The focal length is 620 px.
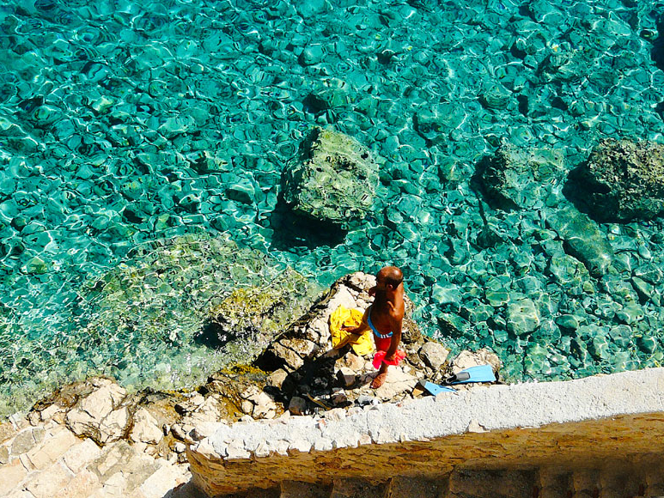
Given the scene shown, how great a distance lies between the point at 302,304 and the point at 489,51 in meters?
6.70

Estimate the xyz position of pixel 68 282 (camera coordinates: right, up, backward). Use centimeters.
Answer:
(-378, -49, -883)

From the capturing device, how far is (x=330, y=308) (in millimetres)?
7789

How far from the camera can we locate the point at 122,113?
34.5 ft

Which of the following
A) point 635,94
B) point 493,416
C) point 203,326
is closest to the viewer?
point 493,416

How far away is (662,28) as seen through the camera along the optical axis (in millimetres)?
12671

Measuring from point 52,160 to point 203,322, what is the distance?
387cm

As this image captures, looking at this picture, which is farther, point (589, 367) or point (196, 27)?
point (196, 27)

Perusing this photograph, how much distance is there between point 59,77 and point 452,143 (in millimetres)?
6995

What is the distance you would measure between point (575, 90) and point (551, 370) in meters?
5.73

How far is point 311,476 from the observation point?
527 cm

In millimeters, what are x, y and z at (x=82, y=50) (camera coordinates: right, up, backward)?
(-4557, 3638, -11279)

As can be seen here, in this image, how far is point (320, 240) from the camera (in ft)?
31.6

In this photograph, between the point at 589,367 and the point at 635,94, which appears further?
the point at 635,94

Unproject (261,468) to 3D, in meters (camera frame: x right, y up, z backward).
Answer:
(-0.59, -1.83, -5.15)

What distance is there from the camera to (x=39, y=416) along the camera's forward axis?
6927 mm

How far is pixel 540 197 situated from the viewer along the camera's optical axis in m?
10.4

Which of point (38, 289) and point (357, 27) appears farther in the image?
point (357, 27)

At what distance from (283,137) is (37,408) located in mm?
5691

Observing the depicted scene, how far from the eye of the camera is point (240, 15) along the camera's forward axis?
12.1 meters

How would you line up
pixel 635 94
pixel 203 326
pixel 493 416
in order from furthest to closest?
pixel 635 94
pixel 203 326
pixel 493 416

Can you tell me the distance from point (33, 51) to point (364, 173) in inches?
256

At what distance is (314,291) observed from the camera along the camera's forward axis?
895 cm
